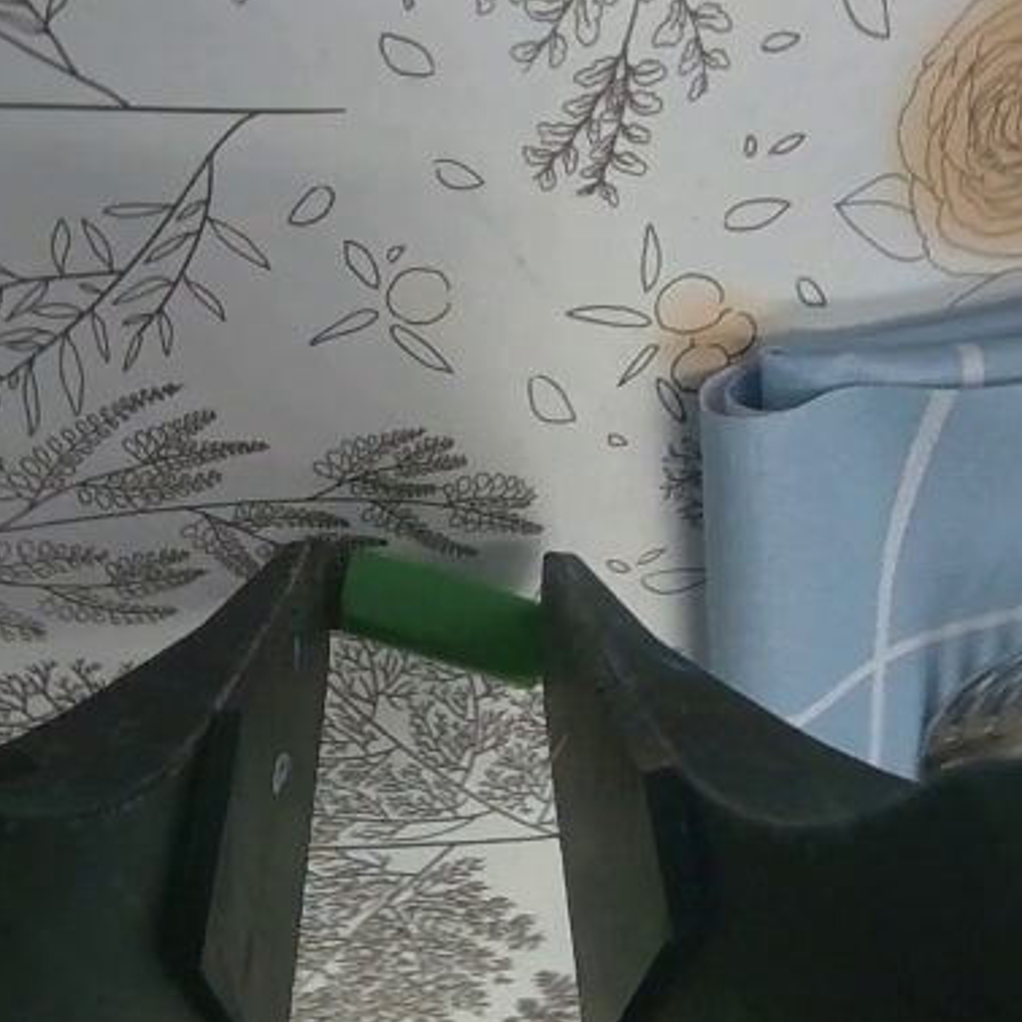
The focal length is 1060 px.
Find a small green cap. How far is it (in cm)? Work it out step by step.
Pixel: (425, 609)
Edges: (433, 659), (457, 576)
Size in the image = √((457 - 433)² + (659 - 576)²) = 86 px
Physical size ≈ 1.2 cm
Depth = focal length × physical size / size in the image = 1060 × 1.2 / 86 = 14.8 cm
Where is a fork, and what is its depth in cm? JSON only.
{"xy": [996, 715], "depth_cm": 18.1}
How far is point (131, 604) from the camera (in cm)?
14.9
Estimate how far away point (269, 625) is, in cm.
10.8
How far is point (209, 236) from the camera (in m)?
0.127
